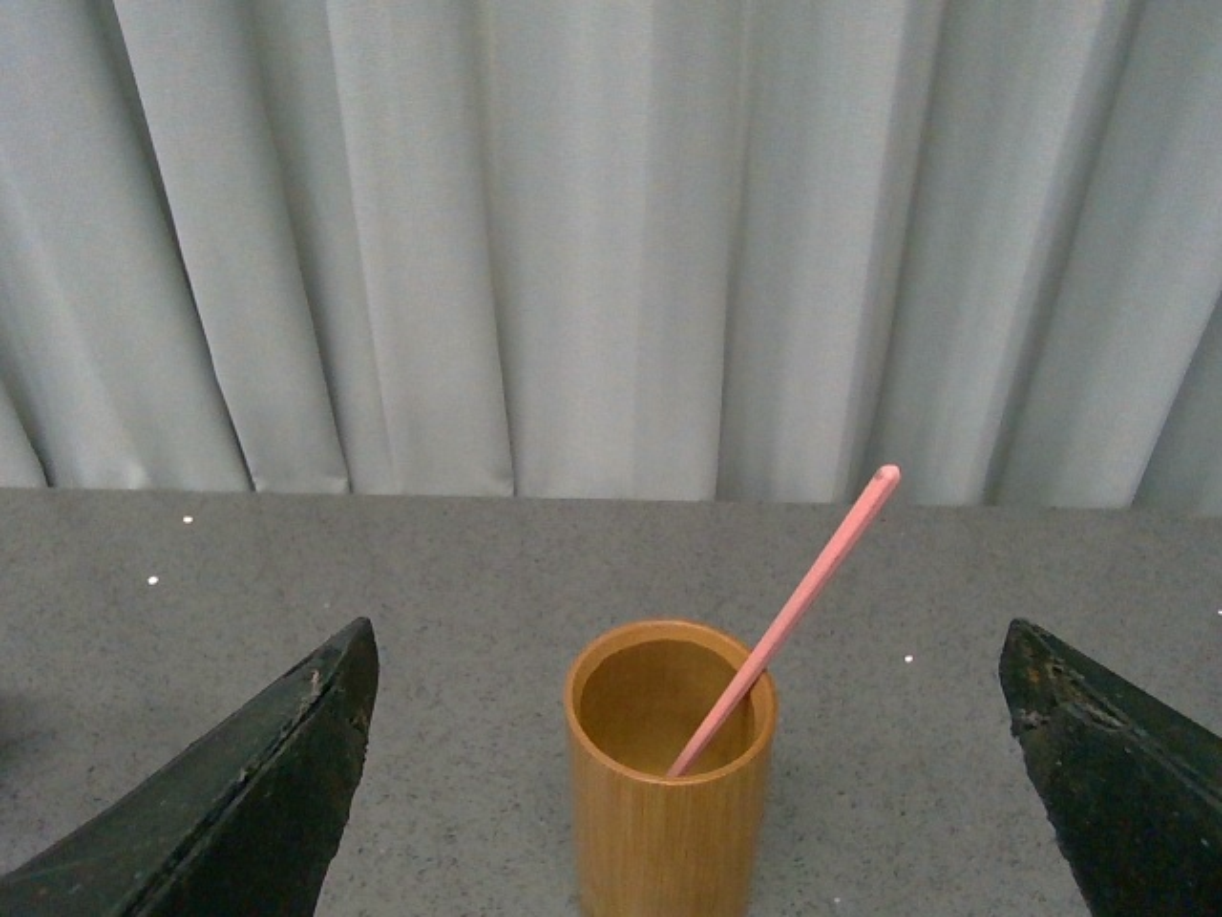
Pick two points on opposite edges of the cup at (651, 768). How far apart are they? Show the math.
Actual span ≈ 7.3 cm
Edges: (571, 768), (768, 768)
Apparent span = 768 − 571 = 197 px
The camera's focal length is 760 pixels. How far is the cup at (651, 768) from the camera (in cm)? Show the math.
Depth = focal length × actual span ÷ apparent span = 760 × 7.3 ÷ 197 = 28.2 cm
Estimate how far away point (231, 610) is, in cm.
52.2
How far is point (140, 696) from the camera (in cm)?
45.9
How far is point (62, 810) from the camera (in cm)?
39.3
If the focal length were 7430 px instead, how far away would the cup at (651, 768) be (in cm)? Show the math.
Depth = focal length × actual span ÷ apparent span = 7430 × 7.3 ÷ 197 = 275.3 cm
